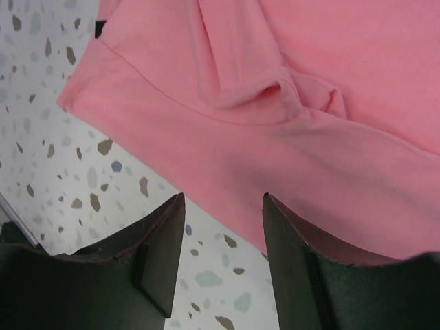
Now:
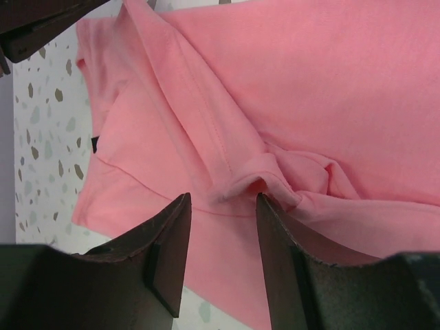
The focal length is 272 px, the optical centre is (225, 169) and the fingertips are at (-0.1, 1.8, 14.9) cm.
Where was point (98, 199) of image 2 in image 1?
[91, 86]
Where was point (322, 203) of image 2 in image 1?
[319, 118]
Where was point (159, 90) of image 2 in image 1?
out of view
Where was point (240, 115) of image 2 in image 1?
[266, 30]
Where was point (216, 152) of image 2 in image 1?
[233, 60]
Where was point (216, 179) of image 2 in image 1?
[225, 86]
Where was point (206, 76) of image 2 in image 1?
out of view
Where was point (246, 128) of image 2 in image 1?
[269, 42]
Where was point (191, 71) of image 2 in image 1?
out of view
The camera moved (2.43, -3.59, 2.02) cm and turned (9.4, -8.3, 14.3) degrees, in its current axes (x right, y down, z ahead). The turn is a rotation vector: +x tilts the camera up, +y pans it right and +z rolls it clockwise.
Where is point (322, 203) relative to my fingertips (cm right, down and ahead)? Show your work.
Match in image 1: (319, 118)
Lens distortion: small
Without the rotation = (319, 118) rotated by (-9.4, 8.3, -14.3) degrees = (352, 134)
Shift in y = 134 - 203 = -69 px
Pixels from centre = 134 - 169 = -35 px
Depth = (focal length * move down - pixels from centre * move ahead) / shift = (272 * (-3.59) - (-35) * 2.02) / (-69) = (-976.48 - (-70.7)) / (-69) = -905.78 / (-69) = 13.1 cm
Right of the camera = (x - centre x) * depth / focal length = (322 - 225) * 13.1 / 272 = 4.7 cm
Down from the camera = (y - centre y) * depth / focal length = (203 - 169) * 13.1 / 272 = 1.6 cm
From the fingertips = (right, down, depth) - fingertips = (4.7, 1.6, 13.1) - (-0.1, 1.8, 14.9) = (4.8, -0.2, -1.8) cm
Would the fingertips close on that exact spot? maybe
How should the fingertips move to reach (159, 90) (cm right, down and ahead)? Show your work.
Match in image 1: out of view, so can't triangulate
Depth by eye ~ 18.9 cm
Right of the camera = (x - centre x) * depth / focal length = (159 - 225) * 18.9 / 272 = -4.6 cm
Down from the camera = (y - centre y) * depth / focal length = (90 - 169) * 18.9 / 272 = -5.5 cm
From the fingertips = (right, down, depth) - fingertips = (-4.6, -5.5, 18.9) - (-0.1, 1.8, 14.9) = (-4.5, -7.3, 4.0) cm
Would the fingertips close on that exact spot? no
